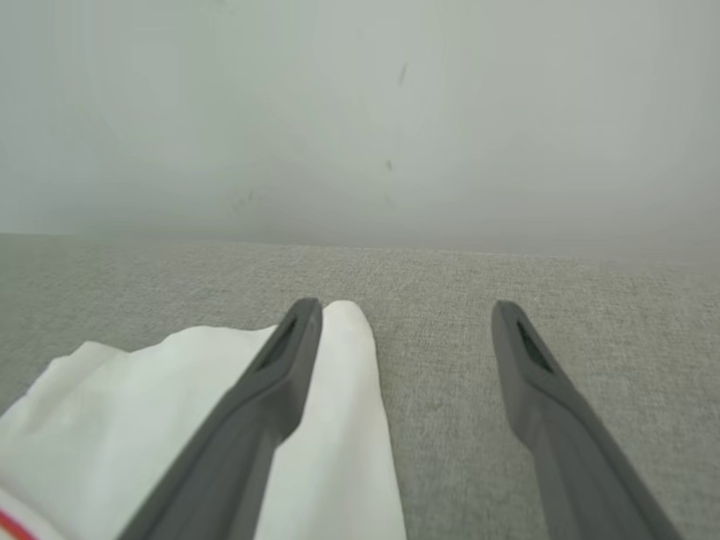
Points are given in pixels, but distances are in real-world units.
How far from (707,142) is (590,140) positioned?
92 millimetres

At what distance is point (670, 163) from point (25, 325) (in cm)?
46.2

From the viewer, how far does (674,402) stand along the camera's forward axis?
0.111 metres

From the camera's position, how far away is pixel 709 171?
342 mm

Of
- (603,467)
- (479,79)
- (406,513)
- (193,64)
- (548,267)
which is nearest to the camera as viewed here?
(603,467)

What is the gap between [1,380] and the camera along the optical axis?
192mm

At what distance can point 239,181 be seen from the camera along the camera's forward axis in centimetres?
53.4

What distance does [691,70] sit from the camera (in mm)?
297

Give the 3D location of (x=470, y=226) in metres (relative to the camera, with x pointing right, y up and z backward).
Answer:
(0.121, 0.048, -0.471)

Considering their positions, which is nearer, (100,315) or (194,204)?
(100,315)

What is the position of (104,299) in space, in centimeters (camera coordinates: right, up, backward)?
(-12.2, -1.4, -22.3)

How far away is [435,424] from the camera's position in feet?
0.408

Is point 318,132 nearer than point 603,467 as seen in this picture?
No

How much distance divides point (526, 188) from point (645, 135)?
0.366 ft

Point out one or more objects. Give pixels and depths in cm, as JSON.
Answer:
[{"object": "pale wall", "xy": [415, 66], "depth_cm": 37.2}]

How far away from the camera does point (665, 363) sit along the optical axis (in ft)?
0.398

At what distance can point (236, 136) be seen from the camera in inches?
19.27

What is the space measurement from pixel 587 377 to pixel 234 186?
1.610ft
